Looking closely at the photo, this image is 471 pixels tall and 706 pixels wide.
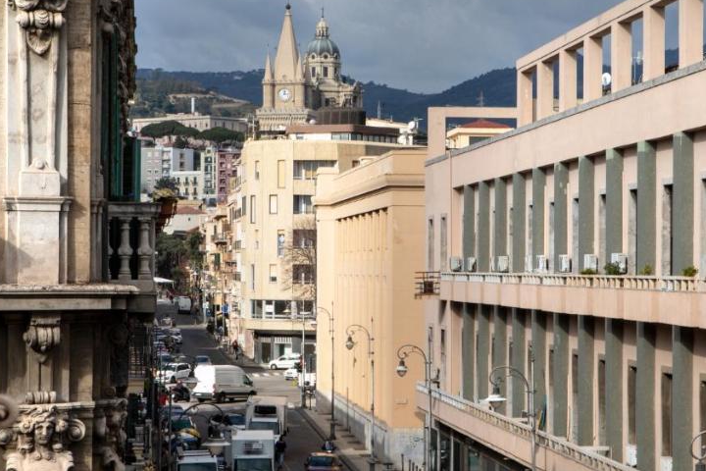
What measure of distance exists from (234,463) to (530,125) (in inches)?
1029

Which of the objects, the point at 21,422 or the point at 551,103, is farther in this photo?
the point at 551,103

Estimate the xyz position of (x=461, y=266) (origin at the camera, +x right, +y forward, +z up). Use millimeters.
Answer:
(3709, 59665, -1057)

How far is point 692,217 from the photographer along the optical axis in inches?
1407

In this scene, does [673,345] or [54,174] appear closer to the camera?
[54,174]

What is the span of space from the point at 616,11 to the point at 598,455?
38.3ft

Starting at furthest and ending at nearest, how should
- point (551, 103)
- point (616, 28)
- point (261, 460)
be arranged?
1. point (261, 460)
2. point (551, 103)
3. point (616, 28)

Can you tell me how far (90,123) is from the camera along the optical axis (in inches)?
896

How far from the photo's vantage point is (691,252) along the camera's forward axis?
35.9 m

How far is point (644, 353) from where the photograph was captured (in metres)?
37.9

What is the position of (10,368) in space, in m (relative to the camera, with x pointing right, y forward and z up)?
(-4.40, 22.46, -1.71)

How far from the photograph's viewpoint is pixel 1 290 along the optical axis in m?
21.8

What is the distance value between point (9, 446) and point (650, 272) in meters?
19.2

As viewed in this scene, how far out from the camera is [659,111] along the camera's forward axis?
122 ft

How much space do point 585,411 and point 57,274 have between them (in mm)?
23517

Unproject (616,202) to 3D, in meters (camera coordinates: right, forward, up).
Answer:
(6.24, 41.26, 0.78)

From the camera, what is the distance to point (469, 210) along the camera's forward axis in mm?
60455

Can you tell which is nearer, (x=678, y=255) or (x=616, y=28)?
(x=678, y=255)

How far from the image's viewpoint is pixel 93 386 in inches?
920

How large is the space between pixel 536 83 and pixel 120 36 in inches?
1077

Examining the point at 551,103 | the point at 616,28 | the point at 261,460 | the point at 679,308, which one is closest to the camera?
the point at 679,308

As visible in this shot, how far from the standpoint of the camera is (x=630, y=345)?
3996 cm

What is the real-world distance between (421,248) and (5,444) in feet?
189
